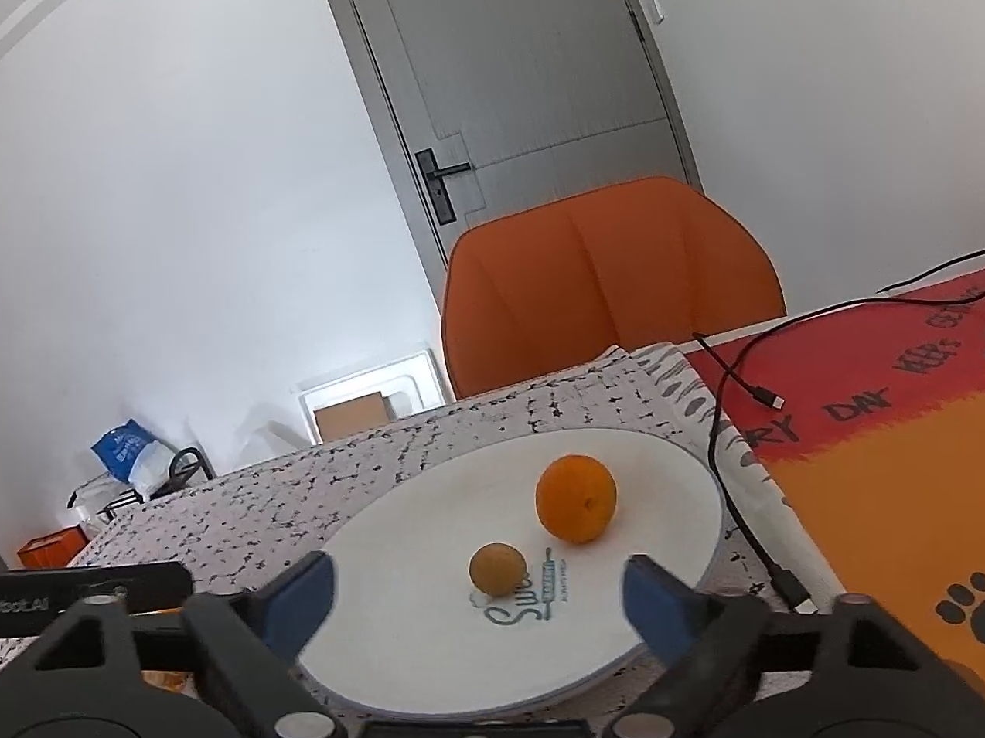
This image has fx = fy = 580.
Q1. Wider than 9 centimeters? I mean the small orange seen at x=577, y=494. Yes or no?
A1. no

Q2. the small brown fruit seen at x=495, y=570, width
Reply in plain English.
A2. Measured across, the small brown fruit seen at x=495, y=570 comes to 2.6 centimeters.

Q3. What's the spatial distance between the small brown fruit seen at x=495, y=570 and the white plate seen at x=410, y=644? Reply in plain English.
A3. The small brown fruit seen at x=495, y=570 and the white plate seen at x=410, y=644 sit about 5.4 centimeters from each other.

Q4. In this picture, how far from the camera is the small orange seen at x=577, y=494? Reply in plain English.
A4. From the lens, the small orange seen at x=577, y=494 is about 28.6 centimeters away.

